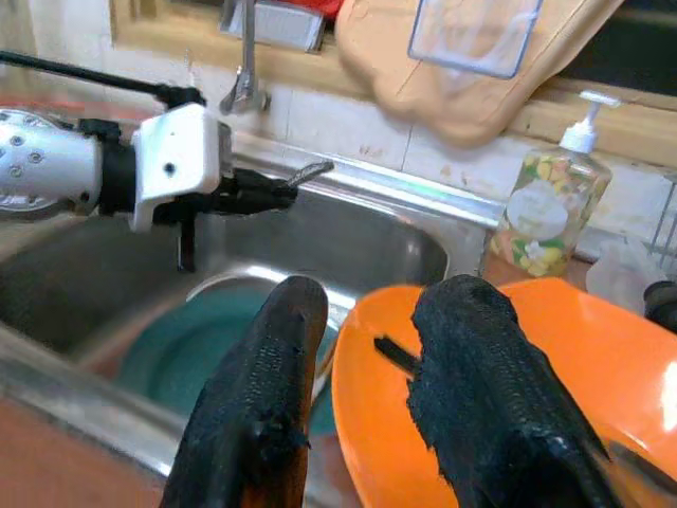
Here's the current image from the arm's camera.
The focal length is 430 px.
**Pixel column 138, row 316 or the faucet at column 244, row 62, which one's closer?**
Pixel column 138, row 316.

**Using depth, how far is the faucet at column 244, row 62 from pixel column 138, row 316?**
Roughly 38.3 centimeters.

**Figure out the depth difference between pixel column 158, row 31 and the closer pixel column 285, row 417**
Roughly 63.8 centimeters.

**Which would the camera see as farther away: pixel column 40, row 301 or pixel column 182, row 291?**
Pixel column 182, row 291.

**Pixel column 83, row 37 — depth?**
Roughly 75.5 centimeters.

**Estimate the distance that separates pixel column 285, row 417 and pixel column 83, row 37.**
Roughly 91.8 centimeters.

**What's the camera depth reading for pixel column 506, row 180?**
Roughly 56.6 centimeters.

